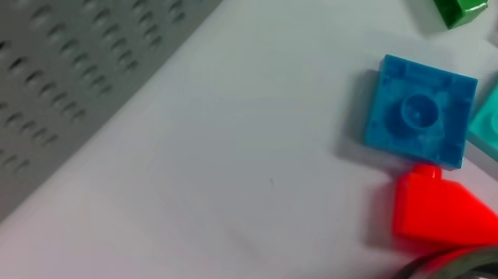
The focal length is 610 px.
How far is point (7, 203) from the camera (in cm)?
17.8
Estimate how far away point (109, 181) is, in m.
0.20
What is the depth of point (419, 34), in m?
0.22
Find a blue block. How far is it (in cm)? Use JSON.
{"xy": [422, 103], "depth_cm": 20.3}
